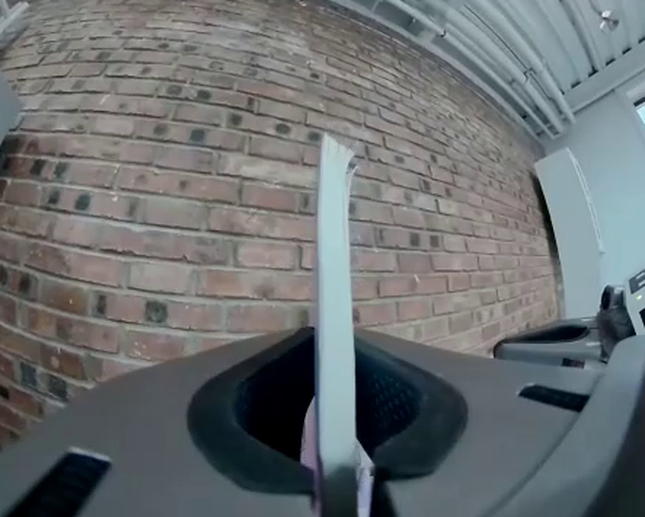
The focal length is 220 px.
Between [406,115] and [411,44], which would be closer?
[406,115]

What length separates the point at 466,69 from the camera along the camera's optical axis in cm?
97.5

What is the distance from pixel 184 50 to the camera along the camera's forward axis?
367 mm

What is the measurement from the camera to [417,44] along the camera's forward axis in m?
0.829

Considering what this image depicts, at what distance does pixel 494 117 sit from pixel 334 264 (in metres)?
1.700

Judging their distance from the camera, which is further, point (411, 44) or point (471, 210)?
point (411, 44)

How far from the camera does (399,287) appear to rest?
1.674ft

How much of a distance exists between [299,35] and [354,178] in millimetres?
578

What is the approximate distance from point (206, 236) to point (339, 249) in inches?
13.43

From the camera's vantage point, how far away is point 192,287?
35.3 cm

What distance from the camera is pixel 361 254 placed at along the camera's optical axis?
482 millimetres

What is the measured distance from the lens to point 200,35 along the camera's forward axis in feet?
1.263

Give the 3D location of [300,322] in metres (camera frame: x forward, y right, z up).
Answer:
(0.414, -0.041, -0.121)

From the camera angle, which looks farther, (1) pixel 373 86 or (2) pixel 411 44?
(2) pixel 411 44

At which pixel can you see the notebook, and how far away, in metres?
(332, 284), 0.104 metres

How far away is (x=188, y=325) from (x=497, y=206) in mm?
1114

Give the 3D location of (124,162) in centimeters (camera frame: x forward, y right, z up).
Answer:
(31.6, -38.9, 16.9)

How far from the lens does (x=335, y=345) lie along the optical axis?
0.096 meters
